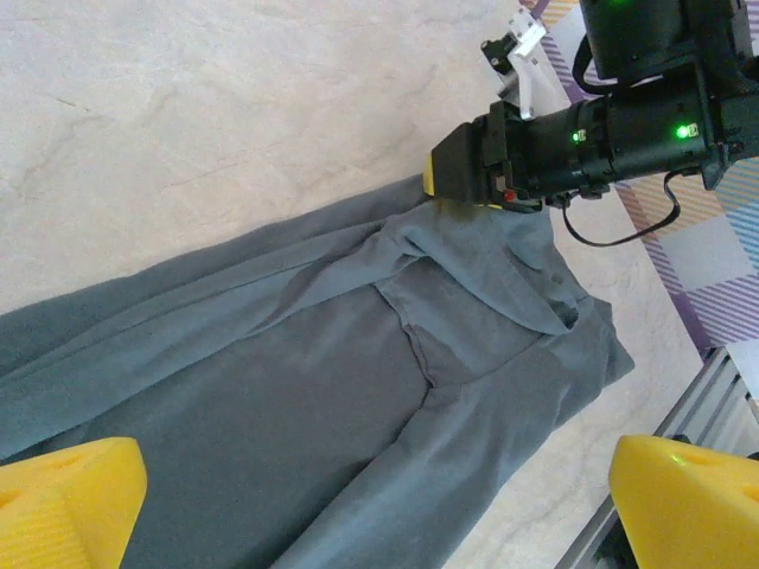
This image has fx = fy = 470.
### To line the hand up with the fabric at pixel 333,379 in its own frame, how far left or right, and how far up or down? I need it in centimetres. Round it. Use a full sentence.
The alignment correction needed for the fabric at pixel 333,379 in gripper coordinates is 3 cm left and 12 cm down.

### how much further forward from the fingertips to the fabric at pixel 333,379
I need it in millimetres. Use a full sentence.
The forward distance from the fingertips along the approach axis to the fabric at pixel 333,379 is 187 mm.

